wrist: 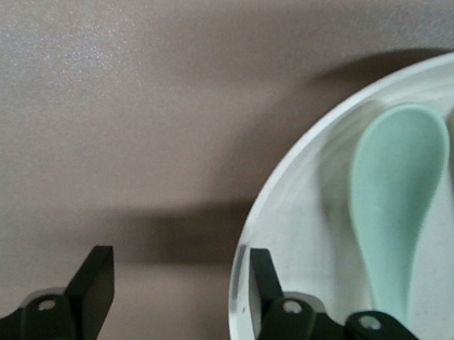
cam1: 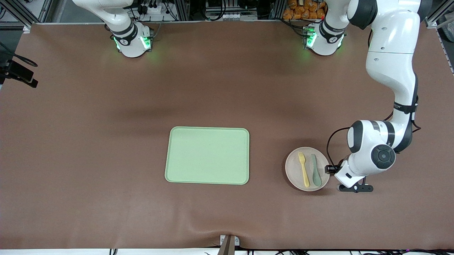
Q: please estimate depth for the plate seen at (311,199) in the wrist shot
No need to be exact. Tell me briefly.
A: About 17 cm.
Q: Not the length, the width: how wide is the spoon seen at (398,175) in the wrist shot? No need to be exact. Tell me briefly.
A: Around 3 cm, I'd say.
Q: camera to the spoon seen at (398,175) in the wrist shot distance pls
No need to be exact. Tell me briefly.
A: It's 16 cm away.
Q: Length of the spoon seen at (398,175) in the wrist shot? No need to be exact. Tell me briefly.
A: It's about 8 cm long.
